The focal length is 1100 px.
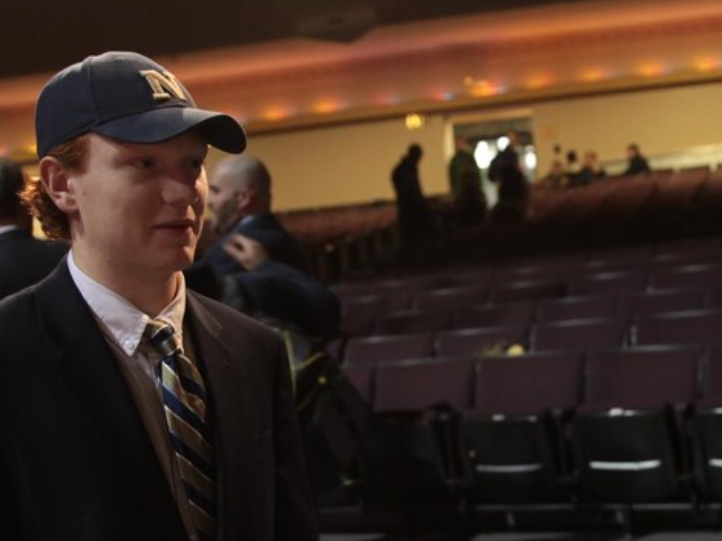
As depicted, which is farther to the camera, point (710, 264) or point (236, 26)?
point (236, 26)

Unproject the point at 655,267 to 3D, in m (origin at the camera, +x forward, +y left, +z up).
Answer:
(8.55, -2.33, 0.03)

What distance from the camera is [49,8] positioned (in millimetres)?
12858

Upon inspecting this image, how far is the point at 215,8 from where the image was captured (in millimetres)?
13653

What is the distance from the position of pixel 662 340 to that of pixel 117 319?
502 centimetres

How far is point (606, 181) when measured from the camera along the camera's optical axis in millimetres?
18813

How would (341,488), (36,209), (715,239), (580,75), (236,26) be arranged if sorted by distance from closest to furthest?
1. (36,209)
2. (341,488)
3. (715,239)
4. (236,26)
5. (580,75)

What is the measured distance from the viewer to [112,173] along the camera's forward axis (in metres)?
1.46

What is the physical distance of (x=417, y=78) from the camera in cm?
2153

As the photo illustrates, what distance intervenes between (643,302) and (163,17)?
8.53 m

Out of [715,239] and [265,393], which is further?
[715,239]

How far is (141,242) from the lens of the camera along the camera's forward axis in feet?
4.83

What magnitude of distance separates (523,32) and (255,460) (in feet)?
64.8

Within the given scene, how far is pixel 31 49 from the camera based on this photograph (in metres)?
14.8

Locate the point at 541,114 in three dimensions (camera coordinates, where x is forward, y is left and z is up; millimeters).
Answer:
(21572, -3558, 3057)

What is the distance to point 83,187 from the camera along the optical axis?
149 cm

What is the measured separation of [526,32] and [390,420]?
16.1 metres

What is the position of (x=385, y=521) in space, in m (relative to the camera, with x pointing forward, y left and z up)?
(5.68, -0.13, -1.30)

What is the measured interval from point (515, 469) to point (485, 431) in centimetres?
23

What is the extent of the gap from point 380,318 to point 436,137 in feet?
46.4

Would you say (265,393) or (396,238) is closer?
(265,393)

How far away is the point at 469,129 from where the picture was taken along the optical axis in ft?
72.4

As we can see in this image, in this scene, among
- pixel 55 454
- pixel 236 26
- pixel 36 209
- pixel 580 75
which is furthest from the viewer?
pixel 580 75
